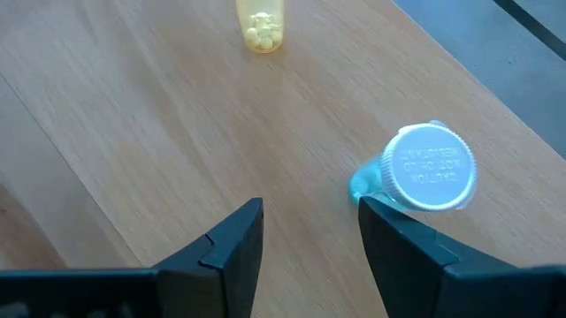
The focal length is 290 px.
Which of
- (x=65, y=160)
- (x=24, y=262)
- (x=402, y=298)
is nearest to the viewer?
(x=402, y=298)

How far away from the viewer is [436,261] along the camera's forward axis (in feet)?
0.200

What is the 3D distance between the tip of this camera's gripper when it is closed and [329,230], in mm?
39

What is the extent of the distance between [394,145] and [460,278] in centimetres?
4.1

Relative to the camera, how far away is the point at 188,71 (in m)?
0.159

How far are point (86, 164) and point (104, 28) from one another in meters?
0.079

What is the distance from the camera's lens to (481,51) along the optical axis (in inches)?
51.60

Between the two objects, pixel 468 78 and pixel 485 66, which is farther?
pixel 485 66

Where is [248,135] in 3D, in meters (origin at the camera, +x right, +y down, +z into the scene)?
(-0.022, -0.013, 0.154)

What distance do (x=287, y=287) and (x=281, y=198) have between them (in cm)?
4.2

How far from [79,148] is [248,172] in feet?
0.288

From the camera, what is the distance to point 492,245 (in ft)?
0.475

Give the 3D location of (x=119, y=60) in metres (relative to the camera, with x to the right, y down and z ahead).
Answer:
(-0.094, -0.055, 0.158)

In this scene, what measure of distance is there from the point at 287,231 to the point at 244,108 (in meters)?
0.070

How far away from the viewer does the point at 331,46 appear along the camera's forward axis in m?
0.165

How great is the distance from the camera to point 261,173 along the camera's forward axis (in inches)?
5.88

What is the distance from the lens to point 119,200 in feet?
0.463

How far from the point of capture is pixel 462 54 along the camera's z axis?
51.28 inches

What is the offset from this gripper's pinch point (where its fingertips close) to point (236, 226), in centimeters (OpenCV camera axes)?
(-2.5, 0.0, -3.0)

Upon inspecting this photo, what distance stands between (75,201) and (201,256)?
11.63 inches

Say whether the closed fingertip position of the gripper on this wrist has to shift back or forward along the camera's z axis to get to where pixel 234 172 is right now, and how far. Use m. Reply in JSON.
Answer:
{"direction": "forward", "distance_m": 0.038}

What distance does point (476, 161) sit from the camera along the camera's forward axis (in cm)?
15.1

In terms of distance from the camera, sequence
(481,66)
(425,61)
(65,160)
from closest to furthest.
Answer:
(65,160)
(425,61)
(481,66)

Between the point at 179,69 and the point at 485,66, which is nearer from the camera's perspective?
the point at 179,69

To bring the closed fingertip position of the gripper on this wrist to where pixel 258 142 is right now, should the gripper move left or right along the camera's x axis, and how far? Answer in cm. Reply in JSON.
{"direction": "left", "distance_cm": 2.6}

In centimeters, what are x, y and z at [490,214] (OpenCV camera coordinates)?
(10.6, 2.9, 14.9)
